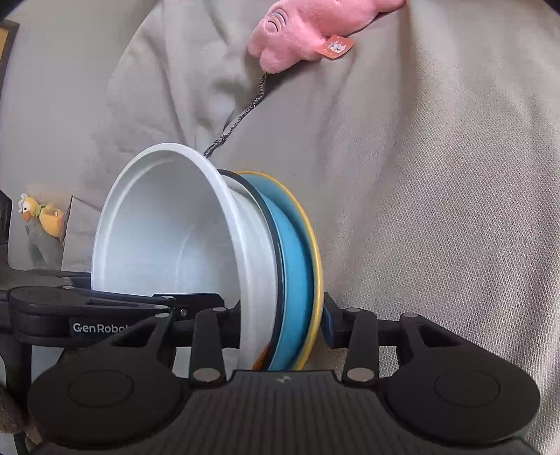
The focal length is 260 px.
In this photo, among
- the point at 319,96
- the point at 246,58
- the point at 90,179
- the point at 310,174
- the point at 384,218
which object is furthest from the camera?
the point at 90,179

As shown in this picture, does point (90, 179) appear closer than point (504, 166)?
No

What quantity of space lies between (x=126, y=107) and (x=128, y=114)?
0.016m

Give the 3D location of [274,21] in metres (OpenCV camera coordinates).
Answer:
(-0.016, -0.304, 0.280)

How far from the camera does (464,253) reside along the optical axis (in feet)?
0.355

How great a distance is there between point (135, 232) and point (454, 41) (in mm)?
291

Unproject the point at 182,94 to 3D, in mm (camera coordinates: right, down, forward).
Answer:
(-186, -255, 395)

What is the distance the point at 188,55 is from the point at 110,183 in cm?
36.3

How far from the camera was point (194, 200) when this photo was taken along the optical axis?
0.153 m

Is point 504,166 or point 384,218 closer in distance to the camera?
point 504,166

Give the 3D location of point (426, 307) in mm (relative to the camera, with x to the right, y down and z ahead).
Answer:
(71, 36, 115)

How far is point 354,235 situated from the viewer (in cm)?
16.4

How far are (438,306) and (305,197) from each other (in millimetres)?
136

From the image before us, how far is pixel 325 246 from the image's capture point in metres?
0.179

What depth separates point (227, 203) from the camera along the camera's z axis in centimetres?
9.3

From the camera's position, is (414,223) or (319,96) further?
(319,96)

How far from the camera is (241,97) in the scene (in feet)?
1.376

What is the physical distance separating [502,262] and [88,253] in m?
0.971

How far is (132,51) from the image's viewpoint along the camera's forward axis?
32.9cm

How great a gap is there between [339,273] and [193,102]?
1.364 feet

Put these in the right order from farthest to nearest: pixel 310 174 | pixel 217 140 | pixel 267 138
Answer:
pixel 217 140, pixel 267 138, pixel 310 174

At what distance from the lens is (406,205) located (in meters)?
0.142

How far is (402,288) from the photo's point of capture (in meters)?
0.128
